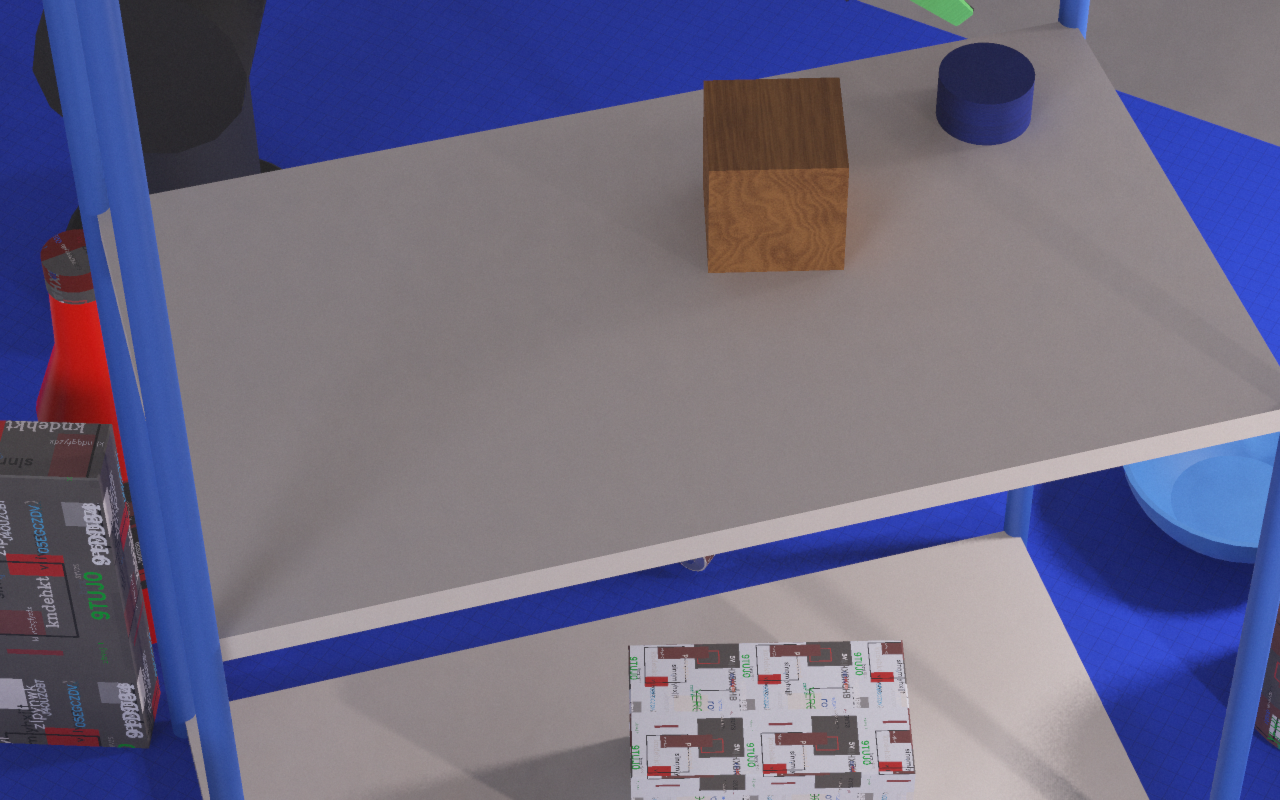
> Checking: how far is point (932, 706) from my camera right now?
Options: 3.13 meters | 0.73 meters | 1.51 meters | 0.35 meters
1.51 meters
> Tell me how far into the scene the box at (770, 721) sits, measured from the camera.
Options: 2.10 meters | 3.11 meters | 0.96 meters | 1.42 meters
1.42 meters
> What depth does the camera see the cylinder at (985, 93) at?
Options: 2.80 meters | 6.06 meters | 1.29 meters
1.29 meters
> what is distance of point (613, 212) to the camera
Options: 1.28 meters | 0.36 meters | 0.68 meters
1.28 meters
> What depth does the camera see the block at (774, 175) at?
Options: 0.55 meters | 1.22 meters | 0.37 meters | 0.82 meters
1.22 meters
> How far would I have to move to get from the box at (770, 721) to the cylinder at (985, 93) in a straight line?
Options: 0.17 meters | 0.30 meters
0.30 meters
